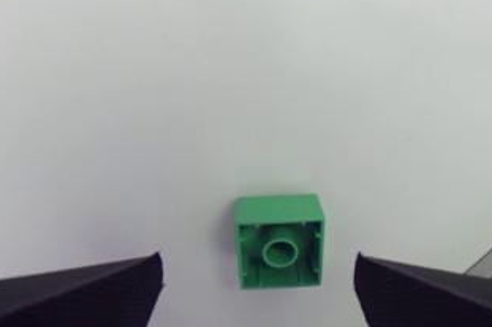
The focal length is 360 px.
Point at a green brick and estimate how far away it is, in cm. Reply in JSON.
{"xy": [277, 220], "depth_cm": 12.5}
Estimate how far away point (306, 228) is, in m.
0.13
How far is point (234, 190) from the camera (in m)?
0.14
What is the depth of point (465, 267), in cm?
16.3
